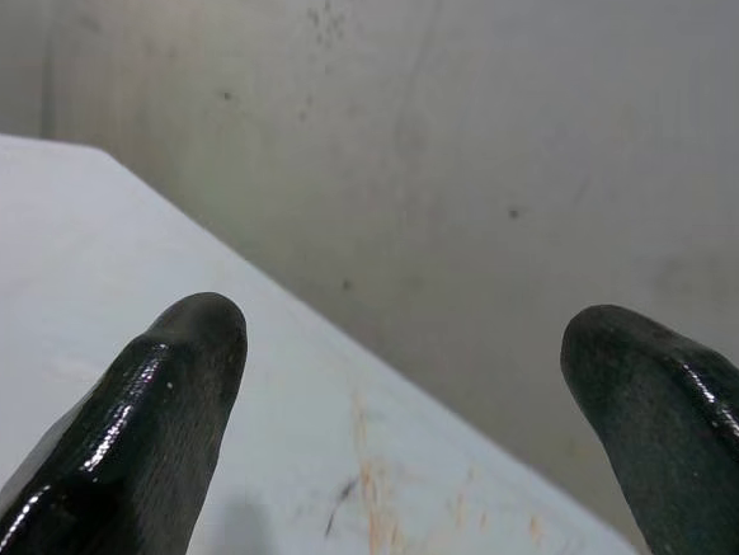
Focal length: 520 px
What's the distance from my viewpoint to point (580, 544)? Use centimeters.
27.0cm
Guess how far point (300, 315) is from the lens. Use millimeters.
426mm
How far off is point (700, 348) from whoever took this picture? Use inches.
3.0in
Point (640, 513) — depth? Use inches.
3.2in
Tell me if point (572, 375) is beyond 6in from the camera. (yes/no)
no
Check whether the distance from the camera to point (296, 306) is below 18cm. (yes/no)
no
